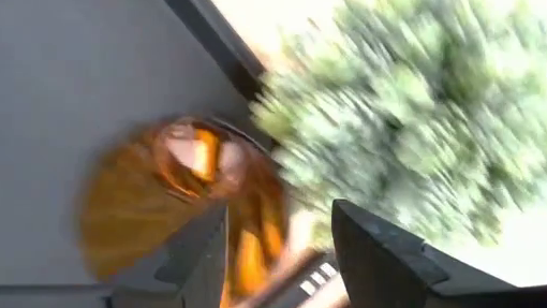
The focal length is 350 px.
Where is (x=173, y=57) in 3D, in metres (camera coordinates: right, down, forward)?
(-0.066, -0.064, 0.224)

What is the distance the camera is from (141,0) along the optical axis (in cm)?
21.5

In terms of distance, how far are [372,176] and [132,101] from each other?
6.25 inches

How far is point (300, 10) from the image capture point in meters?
0.23

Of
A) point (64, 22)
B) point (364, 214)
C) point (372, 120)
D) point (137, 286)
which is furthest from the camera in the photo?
point (64, 22)

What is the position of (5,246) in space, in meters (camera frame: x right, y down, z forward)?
(-0.182, 0.063, 0.222)

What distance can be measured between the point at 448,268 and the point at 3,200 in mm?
265

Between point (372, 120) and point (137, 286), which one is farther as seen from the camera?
point (372, 120)

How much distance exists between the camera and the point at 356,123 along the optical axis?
159mm

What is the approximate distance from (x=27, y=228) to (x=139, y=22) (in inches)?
6.21

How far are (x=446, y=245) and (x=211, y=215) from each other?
0.12m

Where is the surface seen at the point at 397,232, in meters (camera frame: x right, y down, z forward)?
(0.028, 0.018, 0.081)

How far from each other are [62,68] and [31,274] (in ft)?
0.46

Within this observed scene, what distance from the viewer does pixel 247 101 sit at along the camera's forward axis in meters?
0.23

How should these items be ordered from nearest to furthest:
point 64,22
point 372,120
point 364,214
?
point 364,214 < point 372,120 < point 64,22

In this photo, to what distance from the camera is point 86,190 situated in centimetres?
22.6

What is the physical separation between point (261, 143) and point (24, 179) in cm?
16.1

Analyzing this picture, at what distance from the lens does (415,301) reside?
0.06m

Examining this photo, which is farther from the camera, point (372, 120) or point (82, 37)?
point (82, 37)

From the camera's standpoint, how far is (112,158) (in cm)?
22.7

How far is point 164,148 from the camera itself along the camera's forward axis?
0.723ft

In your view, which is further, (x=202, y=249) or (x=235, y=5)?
(x=235, y=5)

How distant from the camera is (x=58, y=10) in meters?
0.21
